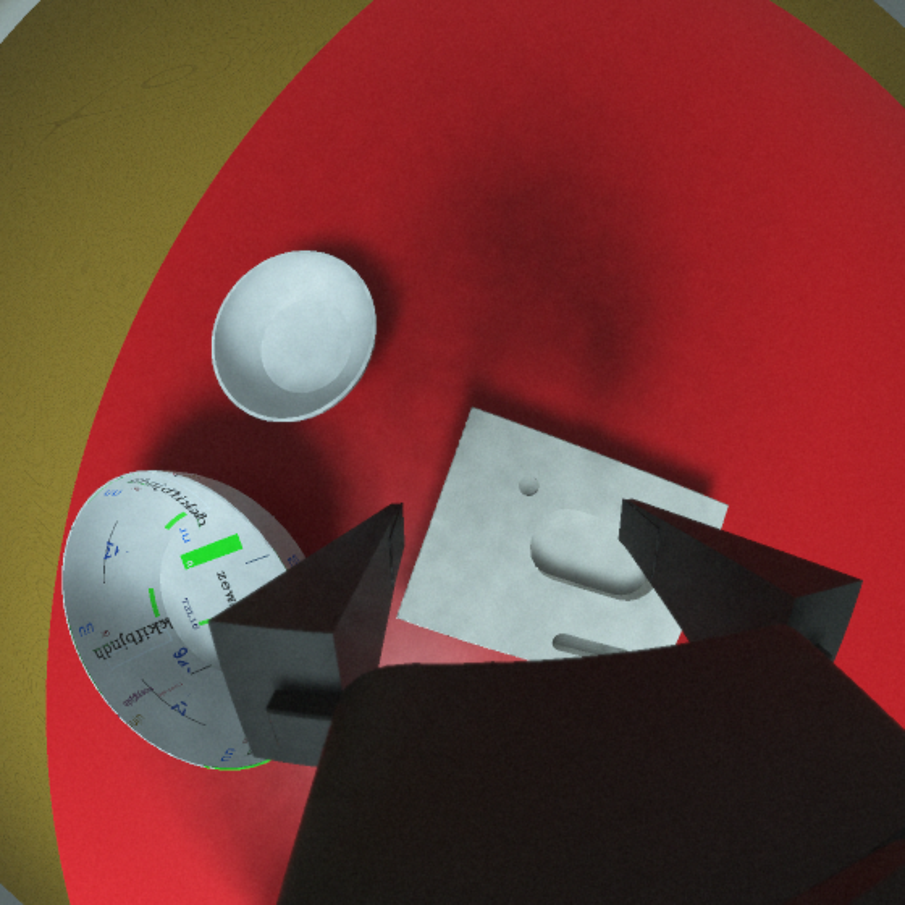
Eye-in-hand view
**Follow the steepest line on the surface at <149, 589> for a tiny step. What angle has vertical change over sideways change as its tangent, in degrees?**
48

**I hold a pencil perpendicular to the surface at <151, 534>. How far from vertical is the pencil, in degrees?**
53

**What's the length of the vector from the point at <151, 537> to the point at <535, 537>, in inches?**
8

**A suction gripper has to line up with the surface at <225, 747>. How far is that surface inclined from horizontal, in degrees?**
83

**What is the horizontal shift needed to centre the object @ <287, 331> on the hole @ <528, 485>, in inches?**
5

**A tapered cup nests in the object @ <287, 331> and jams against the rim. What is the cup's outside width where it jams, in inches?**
3

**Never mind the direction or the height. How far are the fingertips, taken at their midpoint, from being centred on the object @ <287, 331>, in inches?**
5

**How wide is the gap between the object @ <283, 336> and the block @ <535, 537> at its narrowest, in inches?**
2

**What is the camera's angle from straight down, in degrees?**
1

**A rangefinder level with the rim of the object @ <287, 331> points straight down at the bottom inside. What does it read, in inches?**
1

